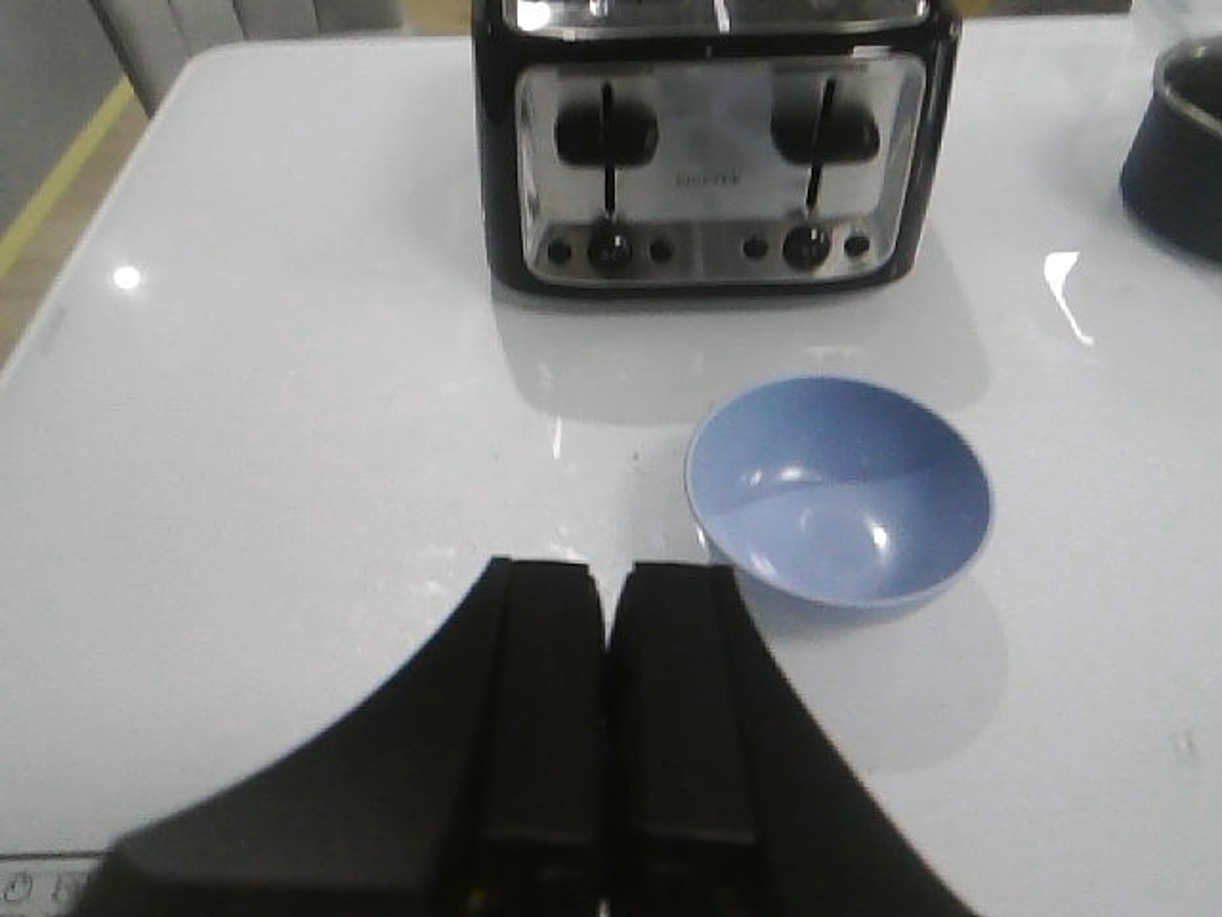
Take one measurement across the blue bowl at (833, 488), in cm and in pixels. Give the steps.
Real span: about 13.2 cm
Edges: (692, 444), (984, 541)
Span in pixels = sqrt((984 - 692)^2 + (541 - 444)^2) = 308 px
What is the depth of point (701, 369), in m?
0.542
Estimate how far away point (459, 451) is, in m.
0.500
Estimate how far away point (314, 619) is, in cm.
43.2
